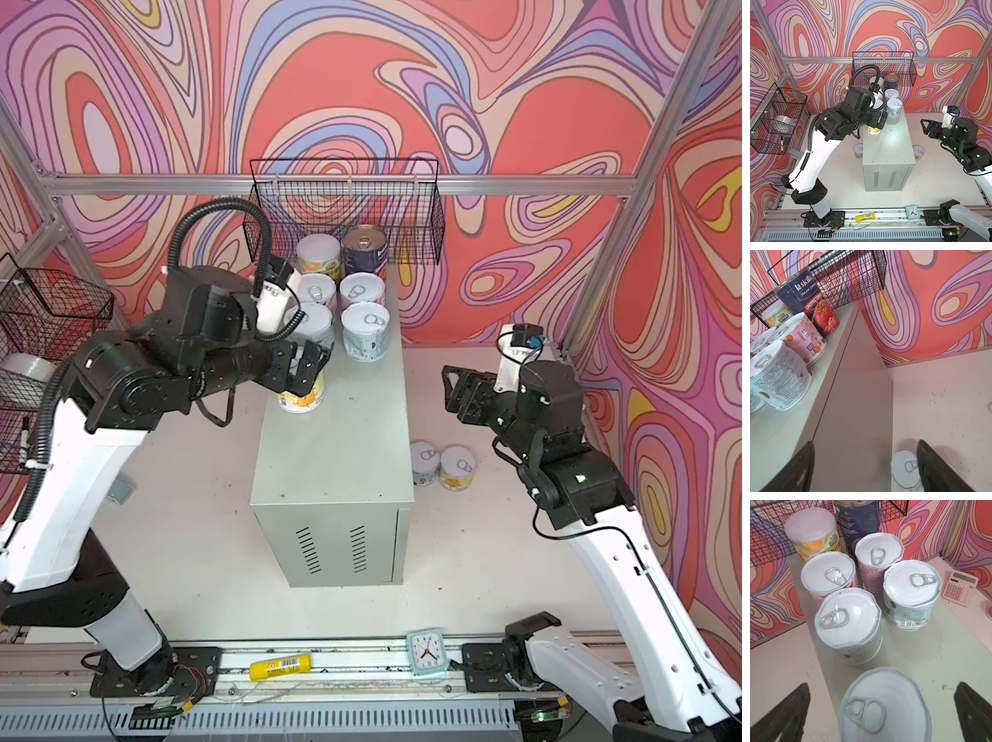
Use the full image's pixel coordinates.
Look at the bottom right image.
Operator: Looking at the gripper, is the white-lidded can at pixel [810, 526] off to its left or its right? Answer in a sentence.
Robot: To line up with the white-lidded can at pixel [810, 526], the gripper must shift left.
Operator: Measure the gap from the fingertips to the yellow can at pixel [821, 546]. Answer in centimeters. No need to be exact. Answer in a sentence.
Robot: The gap from the gripper tips to the yellow can at pixel [821, 546] is around 21 cm.
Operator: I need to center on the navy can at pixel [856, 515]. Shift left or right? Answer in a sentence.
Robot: Relative to my fingers, the navy can at pixel [856, 515] is on my left.
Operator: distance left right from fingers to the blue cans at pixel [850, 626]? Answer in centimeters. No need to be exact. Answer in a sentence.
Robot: Lining my fingers up with the blue cans at pixel [850, 626] takes a sideways move of 3 cm to the left.
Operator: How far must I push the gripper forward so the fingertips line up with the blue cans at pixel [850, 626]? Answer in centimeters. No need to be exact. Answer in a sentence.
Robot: In the pointing direction, the distance still to close between the jaws and the blue cans at pixel [850, 626] is 8 cm.
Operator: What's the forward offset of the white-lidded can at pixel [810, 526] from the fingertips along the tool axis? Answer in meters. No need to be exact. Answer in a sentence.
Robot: The fingertips would draw level with the white-lidded can at pixel [810, 526] after a forward move of 0.18 m.
